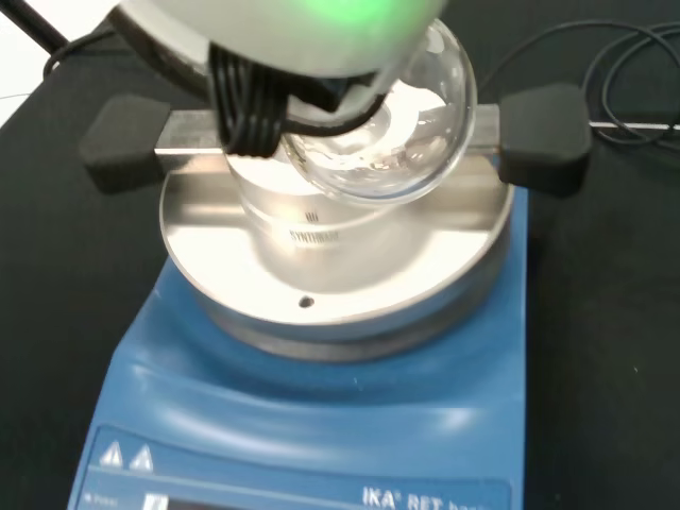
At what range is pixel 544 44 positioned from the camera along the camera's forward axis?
460 millimetres

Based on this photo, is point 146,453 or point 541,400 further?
point 541,400

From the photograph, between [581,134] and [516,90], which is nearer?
[581,134]

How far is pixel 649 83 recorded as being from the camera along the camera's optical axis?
0.42 meters

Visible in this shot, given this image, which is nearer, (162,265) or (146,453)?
(146,453)

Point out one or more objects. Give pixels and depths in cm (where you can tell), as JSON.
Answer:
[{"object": "plate", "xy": [328, 267], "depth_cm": 23.5}, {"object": "bulb", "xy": [393, 128]}]

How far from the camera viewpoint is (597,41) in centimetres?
45.5

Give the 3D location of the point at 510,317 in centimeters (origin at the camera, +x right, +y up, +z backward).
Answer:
(6.5, -2.4, -25.1)

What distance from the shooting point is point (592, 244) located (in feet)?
1.12

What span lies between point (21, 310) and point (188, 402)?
166 mm

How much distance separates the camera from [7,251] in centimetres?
38.7

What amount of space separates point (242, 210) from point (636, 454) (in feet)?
0.62

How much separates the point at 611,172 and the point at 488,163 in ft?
0.56

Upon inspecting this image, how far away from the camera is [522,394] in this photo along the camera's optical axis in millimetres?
229

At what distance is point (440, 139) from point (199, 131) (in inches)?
4.19

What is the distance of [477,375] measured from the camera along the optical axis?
237 mm

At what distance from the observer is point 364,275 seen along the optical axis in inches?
9.11

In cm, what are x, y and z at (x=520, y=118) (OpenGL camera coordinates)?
(6.3, 4.9, -23.2)
